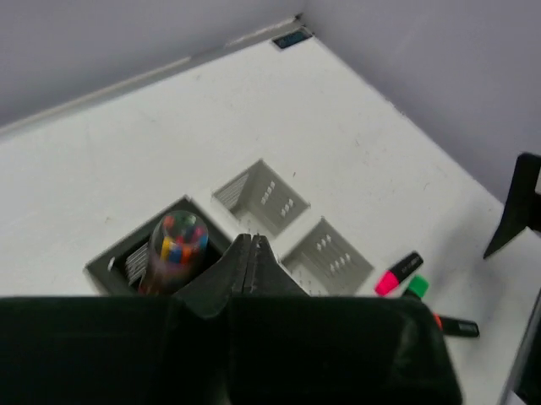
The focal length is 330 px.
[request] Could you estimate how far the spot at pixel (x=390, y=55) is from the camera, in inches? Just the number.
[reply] 27.8
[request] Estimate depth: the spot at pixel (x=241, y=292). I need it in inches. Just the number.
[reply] 3.3
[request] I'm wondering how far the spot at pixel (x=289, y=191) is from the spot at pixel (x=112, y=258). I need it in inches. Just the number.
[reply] 7.4
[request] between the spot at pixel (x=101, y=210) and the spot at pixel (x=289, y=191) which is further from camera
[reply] spot at pixel (x=101, y=210)
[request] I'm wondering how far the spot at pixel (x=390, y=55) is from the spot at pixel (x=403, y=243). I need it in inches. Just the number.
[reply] 16.7
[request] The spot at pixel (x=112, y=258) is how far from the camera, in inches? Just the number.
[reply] 10.6
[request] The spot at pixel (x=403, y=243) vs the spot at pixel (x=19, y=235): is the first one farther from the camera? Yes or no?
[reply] Yes.
